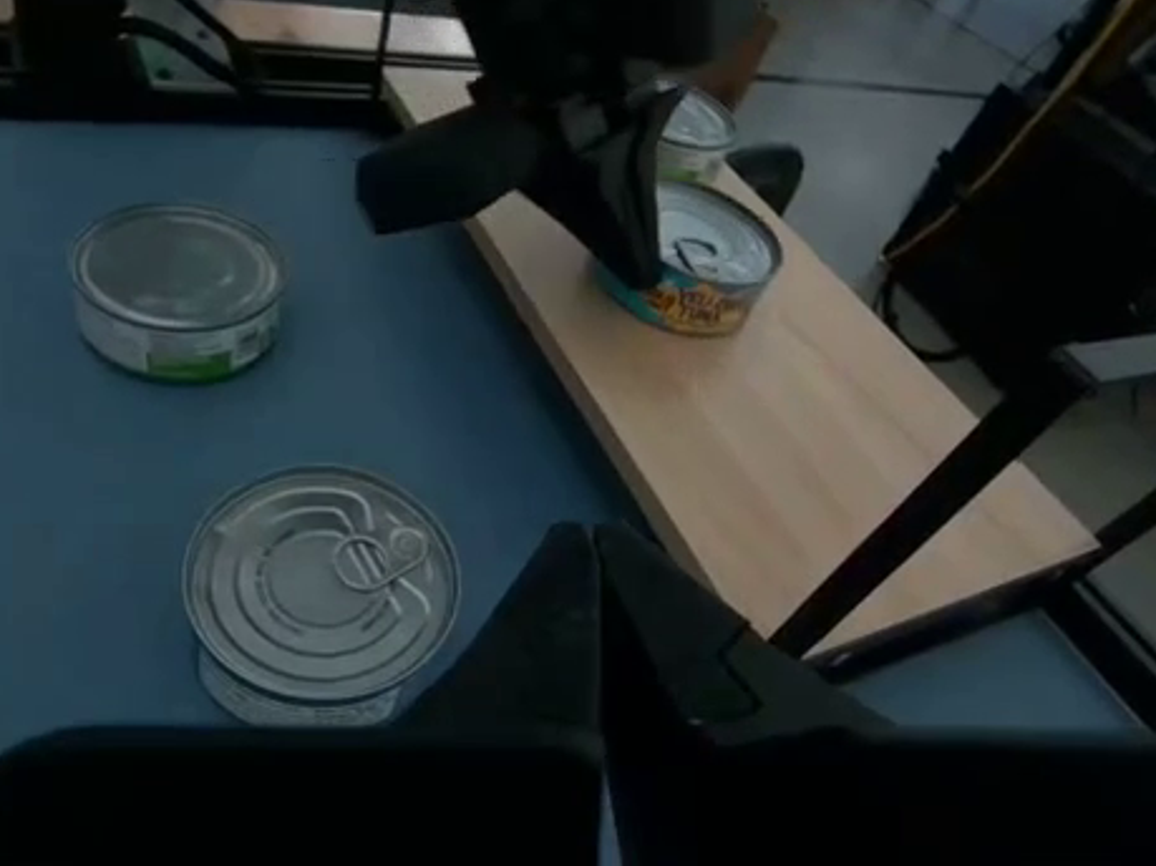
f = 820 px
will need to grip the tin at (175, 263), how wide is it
7.7 cm.

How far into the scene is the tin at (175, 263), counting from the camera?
33.9 cm.

